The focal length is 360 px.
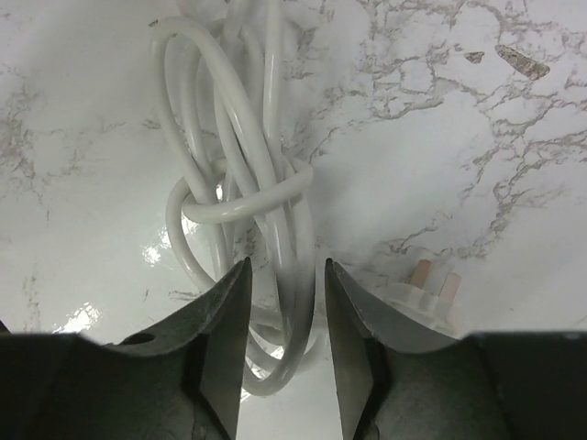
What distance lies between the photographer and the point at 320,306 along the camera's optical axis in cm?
18.3

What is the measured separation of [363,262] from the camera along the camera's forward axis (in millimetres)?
180

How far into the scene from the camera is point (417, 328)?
0.08m

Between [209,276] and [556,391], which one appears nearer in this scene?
[556,391]

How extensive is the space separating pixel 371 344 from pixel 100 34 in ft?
0.68

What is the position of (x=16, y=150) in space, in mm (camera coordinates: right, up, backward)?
(-154, 39, -198)

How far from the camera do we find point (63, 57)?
7.54 inches

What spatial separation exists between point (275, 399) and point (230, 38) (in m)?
0.19

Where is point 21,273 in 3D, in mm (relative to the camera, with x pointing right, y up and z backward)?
(-154, -30, -201)

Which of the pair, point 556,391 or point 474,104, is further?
point 474,104

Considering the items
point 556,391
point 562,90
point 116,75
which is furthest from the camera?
point 116,75

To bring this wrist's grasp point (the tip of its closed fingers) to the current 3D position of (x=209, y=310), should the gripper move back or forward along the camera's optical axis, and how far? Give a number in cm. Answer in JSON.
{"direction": "back", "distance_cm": 5.5}

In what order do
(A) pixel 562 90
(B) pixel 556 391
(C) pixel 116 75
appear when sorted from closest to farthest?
1. (B) pixel 556 391
2. (A) pixel 562 90
3. (C) pixel 116 75

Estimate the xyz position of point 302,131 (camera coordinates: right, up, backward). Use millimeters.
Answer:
(5, 45, -180)

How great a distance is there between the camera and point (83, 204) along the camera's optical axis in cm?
19.5

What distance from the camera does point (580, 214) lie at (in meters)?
0.17

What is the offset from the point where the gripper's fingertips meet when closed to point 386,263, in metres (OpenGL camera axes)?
(0.049, -0.001, -0.030)

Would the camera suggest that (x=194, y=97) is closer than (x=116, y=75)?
Yes

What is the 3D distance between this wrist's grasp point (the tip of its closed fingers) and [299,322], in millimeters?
22

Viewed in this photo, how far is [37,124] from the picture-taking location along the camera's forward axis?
19.5 centimetres

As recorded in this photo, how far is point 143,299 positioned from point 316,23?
0.17m

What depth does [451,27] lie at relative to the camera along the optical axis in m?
0.17

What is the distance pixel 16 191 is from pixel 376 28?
0.694 ft

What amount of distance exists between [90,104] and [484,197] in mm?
209

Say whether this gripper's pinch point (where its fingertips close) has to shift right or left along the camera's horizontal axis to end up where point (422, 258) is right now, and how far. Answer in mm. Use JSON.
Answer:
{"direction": "right", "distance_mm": 66}

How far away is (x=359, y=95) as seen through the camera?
17.6cm

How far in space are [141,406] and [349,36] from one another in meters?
0.18
